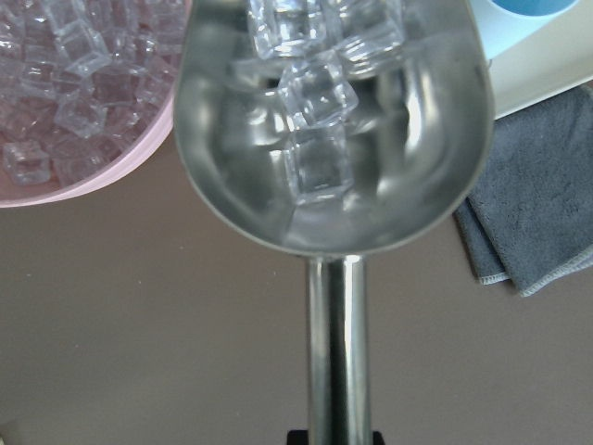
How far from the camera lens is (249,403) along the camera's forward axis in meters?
0.307

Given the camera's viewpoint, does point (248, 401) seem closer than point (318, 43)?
No

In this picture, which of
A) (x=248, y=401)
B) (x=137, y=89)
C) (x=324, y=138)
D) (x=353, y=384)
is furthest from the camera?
(x=248, y=401)

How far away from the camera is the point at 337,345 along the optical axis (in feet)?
0.329

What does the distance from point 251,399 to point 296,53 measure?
0.830ft

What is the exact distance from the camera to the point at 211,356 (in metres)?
0.309

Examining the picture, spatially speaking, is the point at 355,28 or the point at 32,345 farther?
the point at 32,345

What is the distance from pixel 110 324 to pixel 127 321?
0.012m

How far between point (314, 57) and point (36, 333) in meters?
0.295

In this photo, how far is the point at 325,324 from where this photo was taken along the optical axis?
0.102 m

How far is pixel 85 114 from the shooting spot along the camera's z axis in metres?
0.268

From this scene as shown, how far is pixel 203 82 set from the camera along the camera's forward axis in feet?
0.443

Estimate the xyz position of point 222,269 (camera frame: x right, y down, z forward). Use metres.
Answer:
(-0.055, 0.035, 0.315)

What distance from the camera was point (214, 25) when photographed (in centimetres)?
13.6

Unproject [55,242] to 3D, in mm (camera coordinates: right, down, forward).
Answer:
(-178, 16, 315)

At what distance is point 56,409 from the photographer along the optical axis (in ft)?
1.002

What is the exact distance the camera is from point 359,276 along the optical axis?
10.7 centimetres

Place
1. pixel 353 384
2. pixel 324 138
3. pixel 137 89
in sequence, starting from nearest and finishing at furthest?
1. pixel 353 384
2. pixel 324 138
3. pixel 137 89

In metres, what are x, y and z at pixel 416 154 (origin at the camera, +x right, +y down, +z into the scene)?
(0.036, -0.020, 0.131)

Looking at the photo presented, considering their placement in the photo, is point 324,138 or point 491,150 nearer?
point 324,138

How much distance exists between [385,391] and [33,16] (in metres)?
0.340

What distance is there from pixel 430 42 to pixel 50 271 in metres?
0.299

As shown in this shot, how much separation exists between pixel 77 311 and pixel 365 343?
274 millimetres
